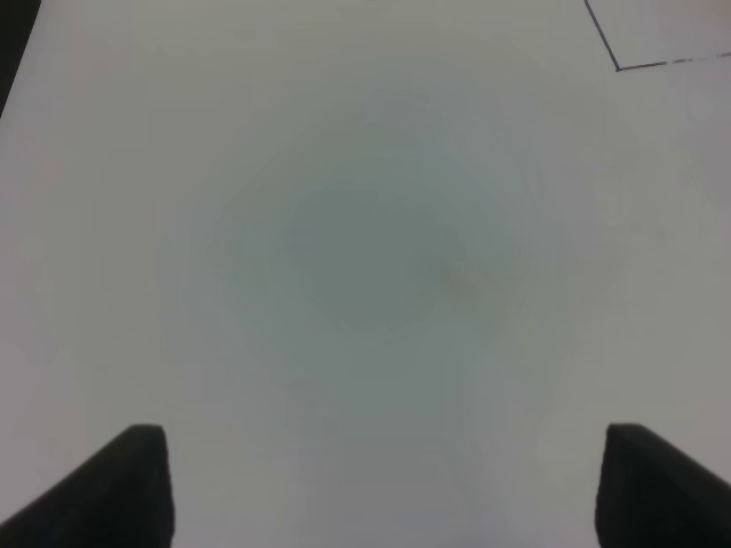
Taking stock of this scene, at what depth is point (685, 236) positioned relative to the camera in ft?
1.301

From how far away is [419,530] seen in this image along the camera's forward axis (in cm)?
32.2

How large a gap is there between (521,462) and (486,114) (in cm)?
22.9

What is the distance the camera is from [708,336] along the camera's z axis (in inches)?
14.34

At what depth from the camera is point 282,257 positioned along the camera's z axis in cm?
40.5

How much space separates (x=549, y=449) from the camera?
33.9 centimetres

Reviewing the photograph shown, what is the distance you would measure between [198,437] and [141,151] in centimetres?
20.2

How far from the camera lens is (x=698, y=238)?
395 millimetres

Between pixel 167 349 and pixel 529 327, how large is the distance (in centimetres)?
19.6

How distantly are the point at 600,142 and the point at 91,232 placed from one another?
31.7 centimetres

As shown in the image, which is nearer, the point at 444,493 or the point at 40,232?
the point at 444,493

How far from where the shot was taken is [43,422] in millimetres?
357

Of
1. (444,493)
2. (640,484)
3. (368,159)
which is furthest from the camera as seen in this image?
(368,159)

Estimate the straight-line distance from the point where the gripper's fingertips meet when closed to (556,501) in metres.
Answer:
0.230

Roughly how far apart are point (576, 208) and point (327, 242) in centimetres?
14.9

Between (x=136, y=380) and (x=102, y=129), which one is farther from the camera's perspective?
(x=102, y=129)

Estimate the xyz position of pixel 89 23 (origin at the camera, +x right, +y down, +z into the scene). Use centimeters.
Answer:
(-21.2, -19.2, 52.6)

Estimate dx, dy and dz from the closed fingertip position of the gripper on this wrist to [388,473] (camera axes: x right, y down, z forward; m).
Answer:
(0.005, 0.064, 0.213)

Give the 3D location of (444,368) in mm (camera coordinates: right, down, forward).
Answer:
(38, 47, 364)

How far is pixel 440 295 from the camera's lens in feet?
1.268

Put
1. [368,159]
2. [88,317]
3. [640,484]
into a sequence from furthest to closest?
[368,159] > [88,317] > [640,484]

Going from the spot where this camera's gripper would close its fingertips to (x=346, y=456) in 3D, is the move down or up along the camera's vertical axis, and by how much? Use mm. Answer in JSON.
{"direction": "down", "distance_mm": 58}

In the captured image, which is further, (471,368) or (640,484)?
(471,368)

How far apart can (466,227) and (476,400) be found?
0.107m

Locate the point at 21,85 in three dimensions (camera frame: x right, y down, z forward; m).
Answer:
(-0.248, -0.137, 0.494)

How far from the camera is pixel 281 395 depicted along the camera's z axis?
14.19 inches

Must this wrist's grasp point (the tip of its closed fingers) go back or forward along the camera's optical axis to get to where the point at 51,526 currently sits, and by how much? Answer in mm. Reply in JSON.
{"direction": "back", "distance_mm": 38}
